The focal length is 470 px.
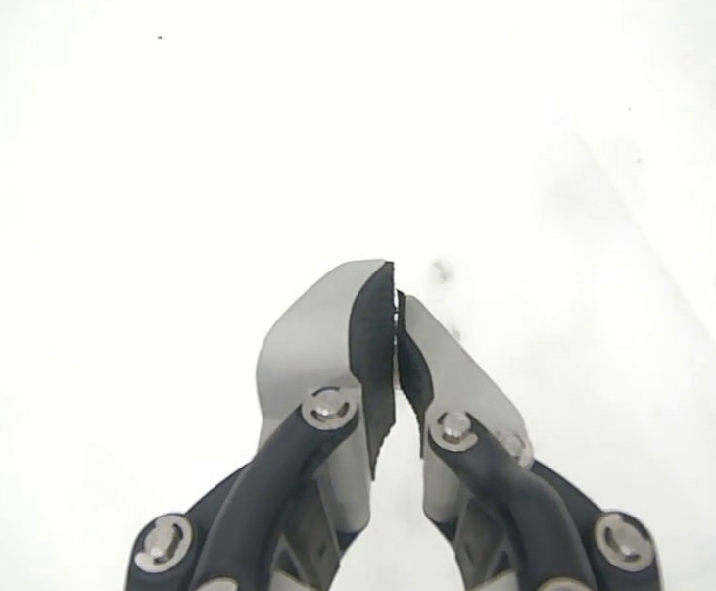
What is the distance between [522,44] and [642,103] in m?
0.057

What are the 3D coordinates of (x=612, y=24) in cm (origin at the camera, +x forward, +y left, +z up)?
(18.8, -10.9, 11.7)

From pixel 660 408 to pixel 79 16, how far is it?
33.4 cm

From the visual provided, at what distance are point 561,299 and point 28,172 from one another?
260 millimetres

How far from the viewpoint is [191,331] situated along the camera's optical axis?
0.208 m

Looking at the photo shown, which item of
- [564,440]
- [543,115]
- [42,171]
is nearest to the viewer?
[564,440]

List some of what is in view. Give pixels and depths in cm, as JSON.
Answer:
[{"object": "white table", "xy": [208, 74], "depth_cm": 22.9}]

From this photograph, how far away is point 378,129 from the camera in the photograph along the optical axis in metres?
0.204

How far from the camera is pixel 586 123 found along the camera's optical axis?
0.603 ft

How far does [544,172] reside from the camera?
184 mm

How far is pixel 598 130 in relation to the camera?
18.2cm

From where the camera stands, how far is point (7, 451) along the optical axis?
0.221 m

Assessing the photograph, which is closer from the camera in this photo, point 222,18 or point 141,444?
point 141,444

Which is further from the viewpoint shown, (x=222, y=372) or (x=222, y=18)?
(x=222, y=18)

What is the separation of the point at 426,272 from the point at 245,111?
114mm

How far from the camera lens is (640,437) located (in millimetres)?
161

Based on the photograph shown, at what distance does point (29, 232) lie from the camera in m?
0.238

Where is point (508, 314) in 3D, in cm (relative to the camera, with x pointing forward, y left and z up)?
(17.8, -5.9, -0.7)
